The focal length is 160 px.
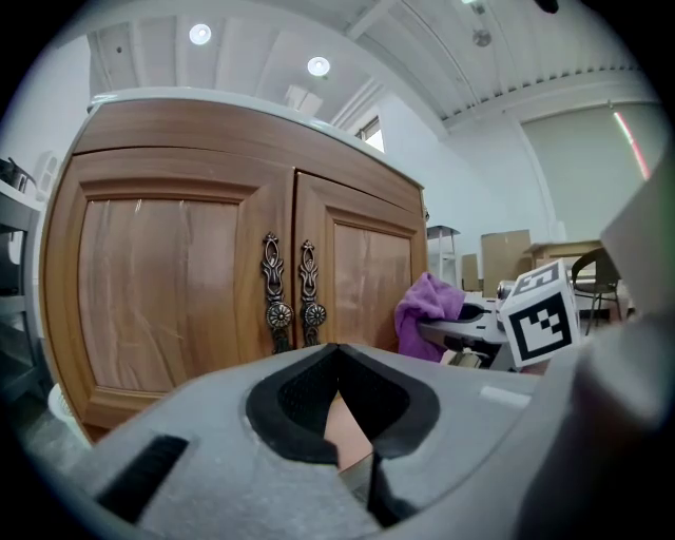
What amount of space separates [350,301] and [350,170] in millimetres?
179

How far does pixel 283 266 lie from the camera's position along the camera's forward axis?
0.15 metres

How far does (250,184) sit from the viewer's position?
13.1 centimetres

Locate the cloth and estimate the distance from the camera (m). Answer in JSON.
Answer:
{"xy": [427, 311], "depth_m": 0.194}

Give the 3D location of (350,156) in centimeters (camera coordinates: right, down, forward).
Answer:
(1.9, -16.1, 20.4)

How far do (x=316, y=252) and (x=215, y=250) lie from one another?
0.10 m

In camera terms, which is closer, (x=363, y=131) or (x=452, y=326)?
(x=452, y=326)

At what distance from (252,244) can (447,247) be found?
2.24 m

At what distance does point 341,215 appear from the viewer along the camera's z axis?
19.3cm

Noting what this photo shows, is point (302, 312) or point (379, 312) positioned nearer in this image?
point (302, 312)

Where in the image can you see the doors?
[180, 285]

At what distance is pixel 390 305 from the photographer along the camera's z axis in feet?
0.81

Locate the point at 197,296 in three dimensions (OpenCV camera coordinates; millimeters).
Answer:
(-120, 25, 110)

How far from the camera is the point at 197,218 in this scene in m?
0.11

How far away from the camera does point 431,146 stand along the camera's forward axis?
2070mm

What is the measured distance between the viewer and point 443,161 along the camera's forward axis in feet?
6.41

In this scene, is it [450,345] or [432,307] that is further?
[432,307]

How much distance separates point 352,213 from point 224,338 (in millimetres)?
199

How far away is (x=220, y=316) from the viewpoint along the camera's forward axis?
11.9 cm
